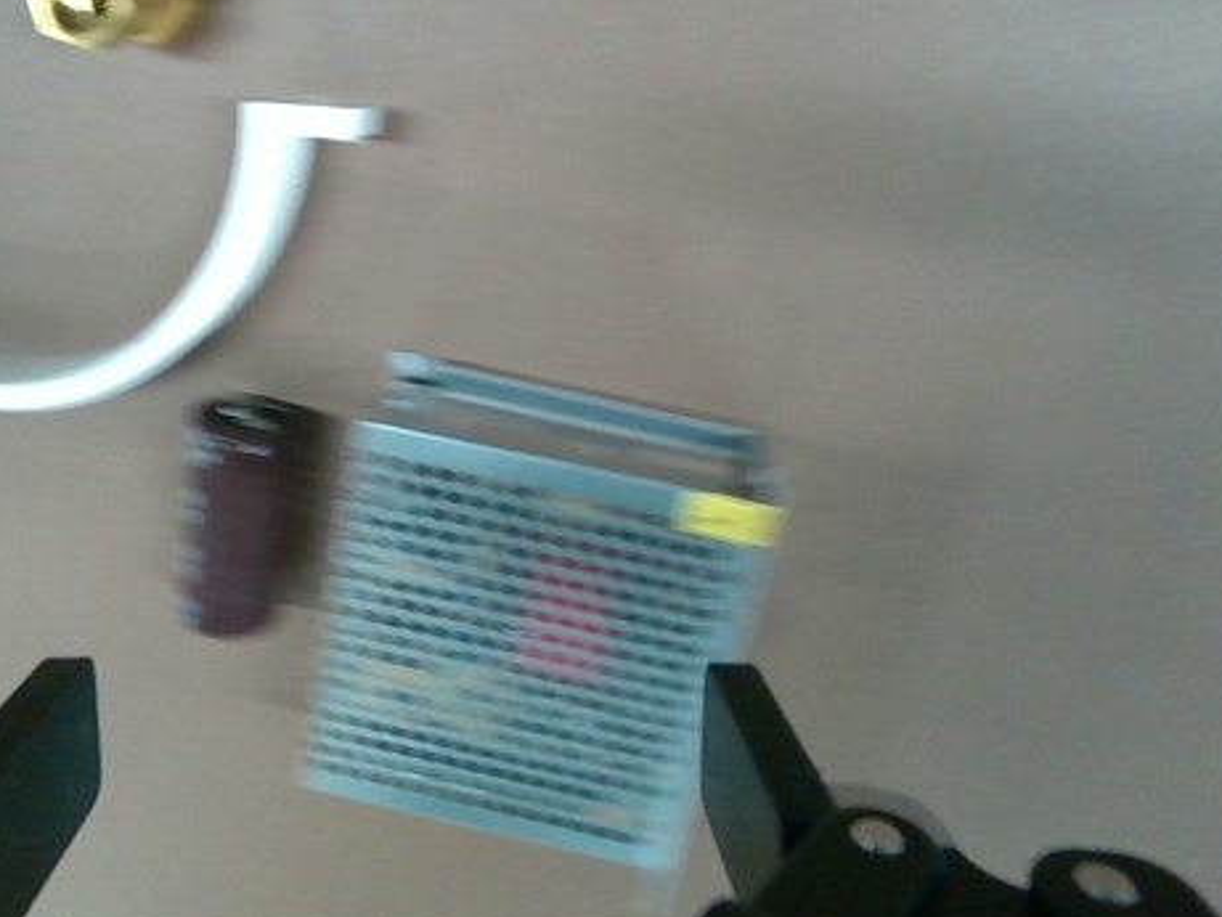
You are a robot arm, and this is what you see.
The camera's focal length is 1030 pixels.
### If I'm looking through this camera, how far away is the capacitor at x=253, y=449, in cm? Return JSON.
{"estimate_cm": 26.8}

